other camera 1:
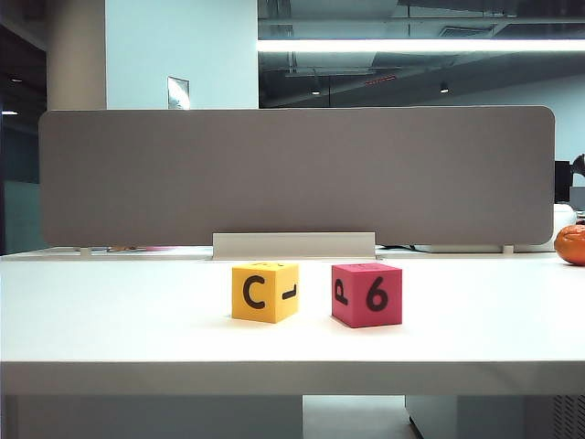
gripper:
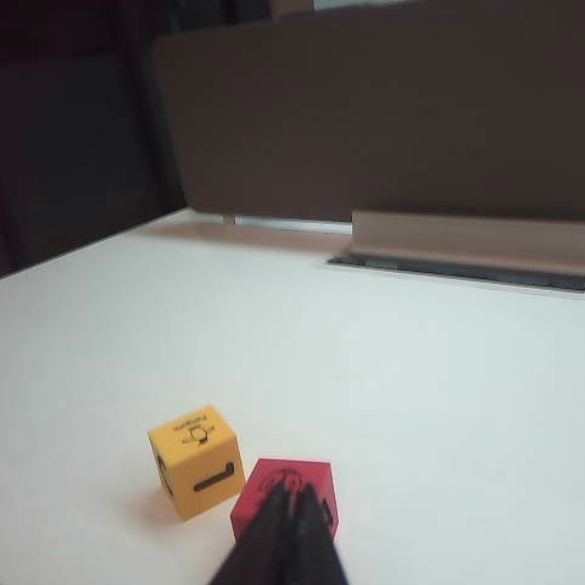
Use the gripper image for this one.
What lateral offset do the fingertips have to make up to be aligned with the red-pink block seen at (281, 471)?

left: 3.7 centimeters

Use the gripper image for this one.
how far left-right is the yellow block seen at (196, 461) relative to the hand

left: 10.0 centimeters

